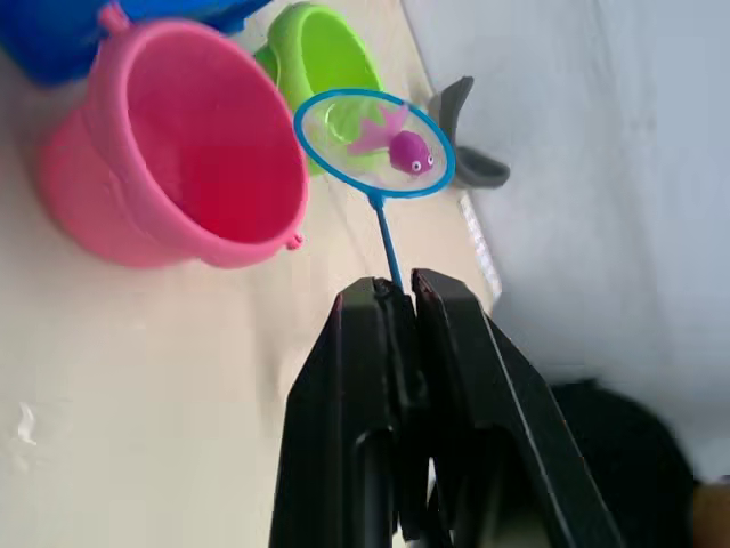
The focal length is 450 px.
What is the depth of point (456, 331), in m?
0.066
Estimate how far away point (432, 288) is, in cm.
7.7
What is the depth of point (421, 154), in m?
0.218
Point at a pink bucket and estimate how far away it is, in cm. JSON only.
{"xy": [176, 164], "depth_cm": 26.6}
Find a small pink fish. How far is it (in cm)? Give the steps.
Position in the image: (408, 153)
Edges: (362, 123), (427, 145)
Span in pixels = sqrt((427 - 362)^2 + (145 - 123)^2) = 69 px
Real span ≈ 3.5 cm
Distance = focal length * real span / span in pixels = 450 * 3.5 / 69 = 22.8 cm
